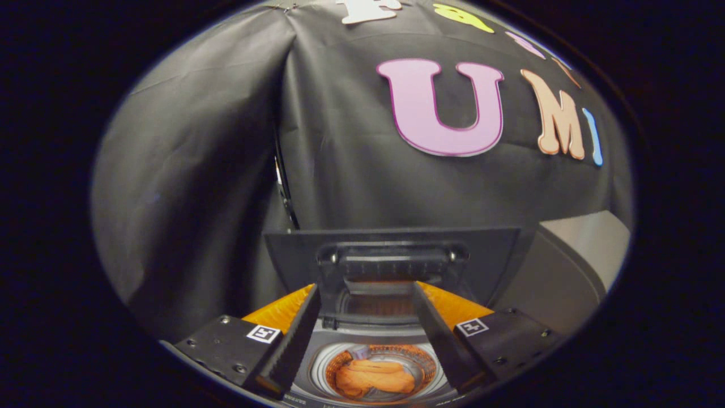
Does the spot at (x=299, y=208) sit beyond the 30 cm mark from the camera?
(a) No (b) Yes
(b) Yes
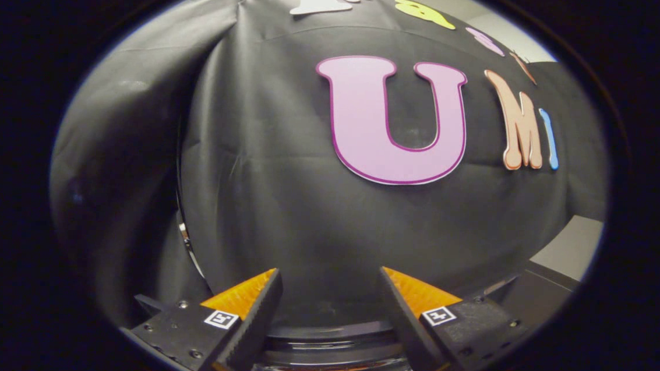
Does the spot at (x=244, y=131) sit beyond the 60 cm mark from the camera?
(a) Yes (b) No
(b) No
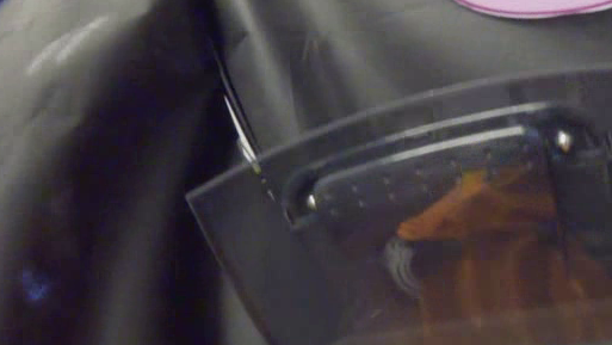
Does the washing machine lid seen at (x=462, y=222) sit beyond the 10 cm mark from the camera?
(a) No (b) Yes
(b) Yes
